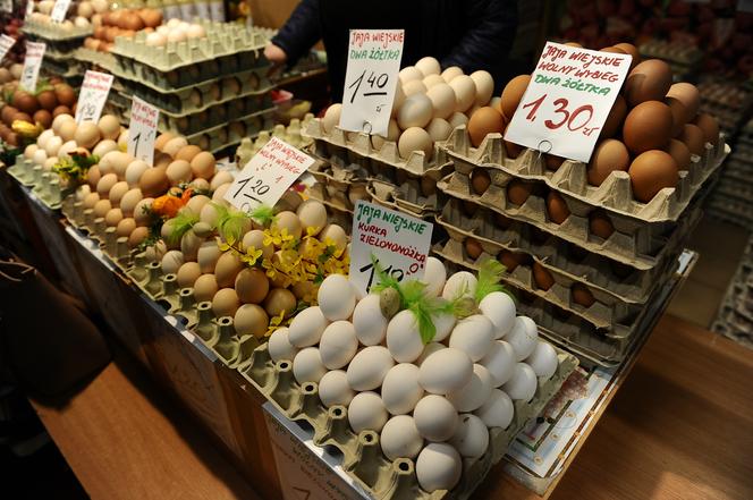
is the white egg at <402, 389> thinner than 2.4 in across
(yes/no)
Yes.
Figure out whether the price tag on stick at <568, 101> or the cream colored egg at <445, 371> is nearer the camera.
The nearer one is the cream colored egg.
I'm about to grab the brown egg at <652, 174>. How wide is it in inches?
It's about 1.9 in across.
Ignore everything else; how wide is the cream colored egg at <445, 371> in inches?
1.6 in wide.
